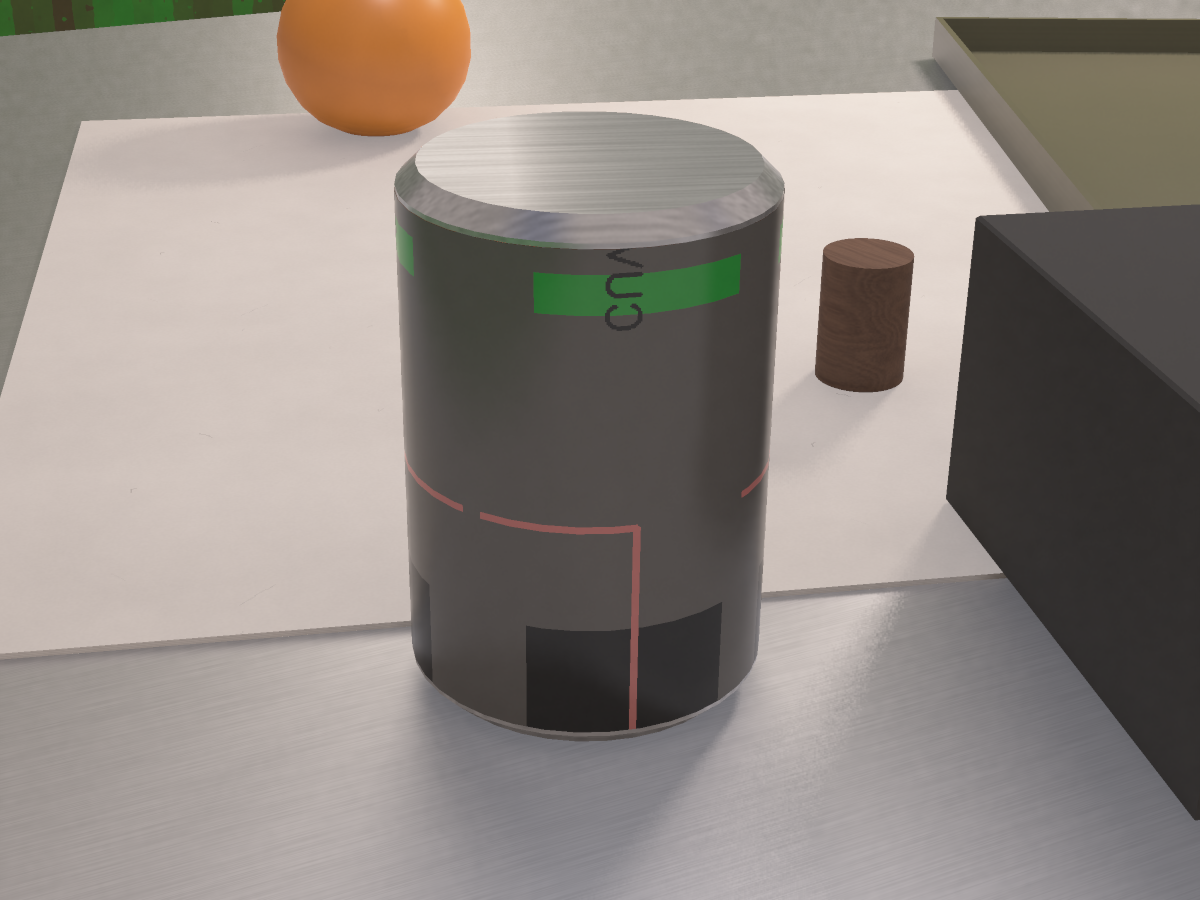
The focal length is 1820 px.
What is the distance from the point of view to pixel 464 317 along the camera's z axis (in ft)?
1.07

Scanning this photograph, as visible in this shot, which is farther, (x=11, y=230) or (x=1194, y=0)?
(x=1194, y=0)

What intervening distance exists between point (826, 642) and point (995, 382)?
0.243 feet

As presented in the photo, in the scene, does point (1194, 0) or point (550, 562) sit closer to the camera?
point (550, 562)

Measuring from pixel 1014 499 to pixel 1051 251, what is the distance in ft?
0.19

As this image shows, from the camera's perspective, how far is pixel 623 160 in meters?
0.34

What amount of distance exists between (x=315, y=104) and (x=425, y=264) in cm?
41.1

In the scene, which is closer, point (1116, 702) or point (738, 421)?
point (738, 421)

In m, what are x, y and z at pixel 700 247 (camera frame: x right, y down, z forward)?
(0.018, -0.036, 0.318)

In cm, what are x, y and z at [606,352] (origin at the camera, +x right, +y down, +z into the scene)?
(0.1, -1.7, 32.1)

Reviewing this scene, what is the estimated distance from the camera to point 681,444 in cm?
33.3

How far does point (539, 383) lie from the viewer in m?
0.32

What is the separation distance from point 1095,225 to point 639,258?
0.15 m

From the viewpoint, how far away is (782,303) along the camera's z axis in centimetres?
57.9

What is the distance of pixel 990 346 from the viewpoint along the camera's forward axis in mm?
421

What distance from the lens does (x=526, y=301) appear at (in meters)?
0.32

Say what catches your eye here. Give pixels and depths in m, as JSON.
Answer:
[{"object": "cylinder", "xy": [863, 314], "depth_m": 0.507}]

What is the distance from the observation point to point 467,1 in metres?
0.98
